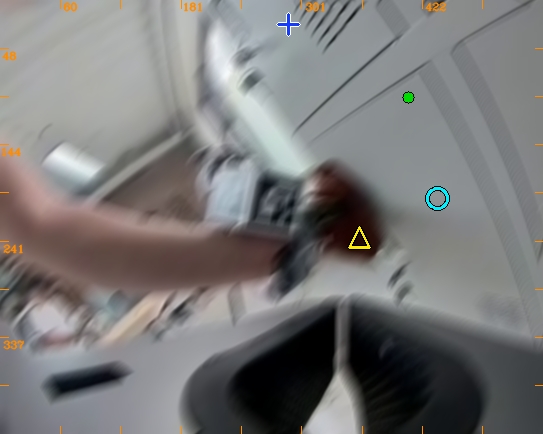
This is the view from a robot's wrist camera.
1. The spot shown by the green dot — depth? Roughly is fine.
The spot shown by the green dot sits about 16 cm away.
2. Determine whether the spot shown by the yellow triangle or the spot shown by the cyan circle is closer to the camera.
Should be the spot shown by the cyan circle.
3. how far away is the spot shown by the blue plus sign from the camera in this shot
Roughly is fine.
Close to 22 cm.
